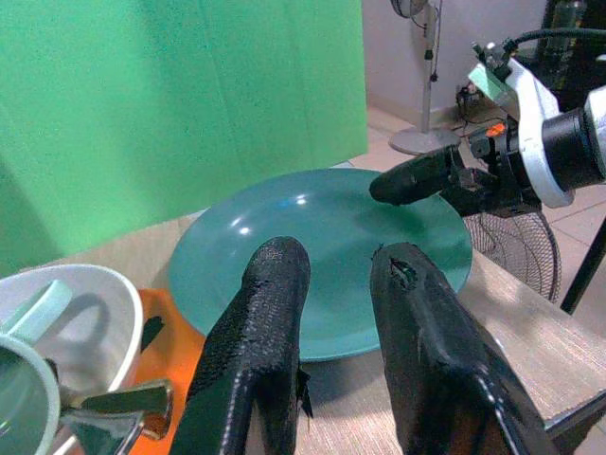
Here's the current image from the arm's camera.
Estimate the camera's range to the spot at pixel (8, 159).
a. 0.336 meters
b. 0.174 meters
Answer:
a
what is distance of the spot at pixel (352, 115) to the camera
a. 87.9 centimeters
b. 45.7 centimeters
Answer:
b
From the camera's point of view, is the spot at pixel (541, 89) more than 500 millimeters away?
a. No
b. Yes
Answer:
a
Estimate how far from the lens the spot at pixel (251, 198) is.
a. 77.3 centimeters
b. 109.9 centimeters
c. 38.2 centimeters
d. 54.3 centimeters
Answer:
c
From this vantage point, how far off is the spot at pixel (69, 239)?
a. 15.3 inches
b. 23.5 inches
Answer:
a
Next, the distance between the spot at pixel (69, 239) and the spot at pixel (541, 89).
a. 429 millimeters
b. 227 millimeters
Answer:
a
